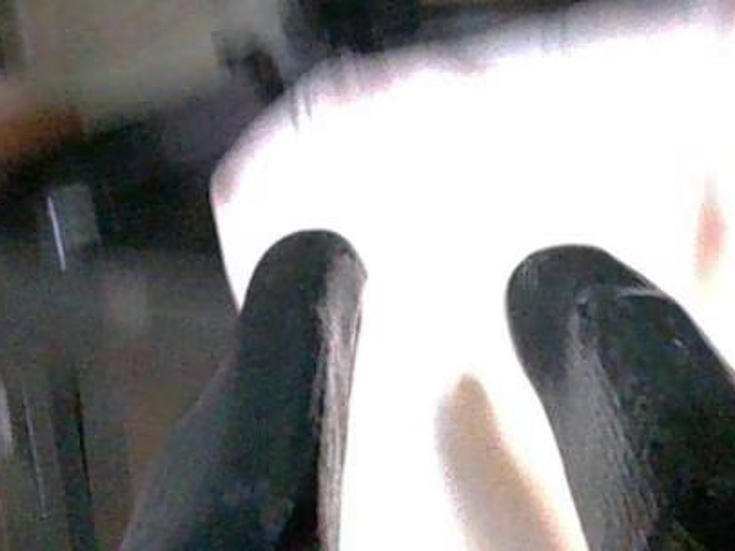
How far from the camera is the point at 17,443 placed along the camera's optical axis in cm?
36.7

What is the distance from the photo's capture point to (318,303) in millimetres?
77

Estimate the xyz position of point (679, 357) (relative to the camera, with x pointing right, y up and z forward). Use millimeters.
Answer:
(29, -8, 68)

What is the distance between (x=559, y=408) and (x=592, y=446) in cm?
1.1

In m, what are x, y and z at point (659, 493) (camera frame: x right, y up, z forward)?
(0.024, -0.018, 0.062)

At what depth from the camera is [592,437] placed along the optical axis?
0.074 metres

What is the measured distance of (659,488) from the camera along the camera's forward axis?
6.2 centimetres

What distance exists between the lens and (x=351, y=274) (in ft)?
0.301

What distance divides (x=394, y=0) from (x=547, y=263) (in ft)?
1.685

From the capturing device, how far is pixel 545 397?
9.1 cm

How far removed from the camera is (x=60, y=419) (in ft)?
1.146

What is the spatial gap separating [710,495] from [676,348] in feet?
0.047

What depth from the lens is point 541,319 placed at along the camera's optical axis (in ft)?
0.295
